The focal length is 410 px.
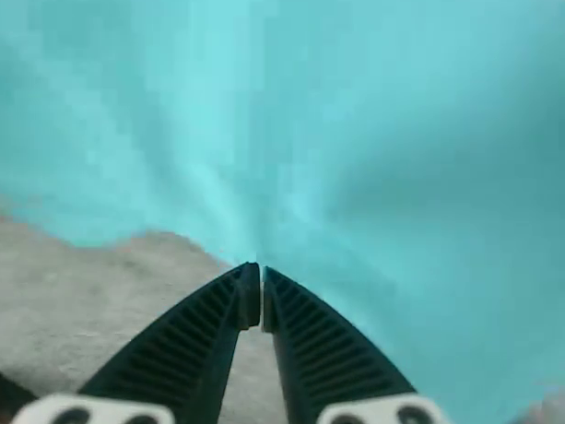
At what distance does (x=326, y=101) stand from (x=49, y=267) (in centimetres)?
15.2

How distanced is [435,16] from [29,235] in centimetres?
18.7

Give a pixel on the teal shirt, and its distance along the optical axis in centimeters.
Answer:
(370, 135), 15.1 centimeters

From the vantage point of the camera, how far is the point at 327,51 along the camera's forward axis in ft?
0.450

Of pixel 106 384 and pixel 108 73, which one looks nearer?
pixel 106 384

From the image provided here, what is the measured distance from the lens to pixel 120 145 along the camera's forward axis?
162mm

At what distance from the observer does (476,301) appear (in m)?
0.183

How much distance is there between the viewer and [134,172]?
0.167m

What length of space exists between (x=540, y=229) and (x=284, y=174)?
107mm

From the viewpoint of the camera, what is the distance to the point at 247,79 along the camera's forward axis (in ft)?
0.474

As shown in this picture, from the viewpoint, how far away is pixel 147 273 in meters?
0.197

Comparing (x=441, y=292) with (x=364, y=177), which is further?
(x=441, y=292)

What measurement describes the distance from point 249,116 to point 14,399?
0.773ft

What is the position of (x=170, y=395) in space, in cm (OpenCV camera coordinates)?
(-2.1, 3.5, 8.0)

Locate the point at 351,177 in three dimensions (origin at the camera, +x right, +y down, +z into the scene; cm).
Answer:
(2.7, -1.3, 16.0)

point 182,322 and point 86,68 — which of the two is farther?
point 86,68

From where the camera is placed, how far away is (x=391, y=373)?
0.281 ft

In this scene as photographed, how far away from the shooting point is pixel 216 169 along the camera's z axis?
0.534ft
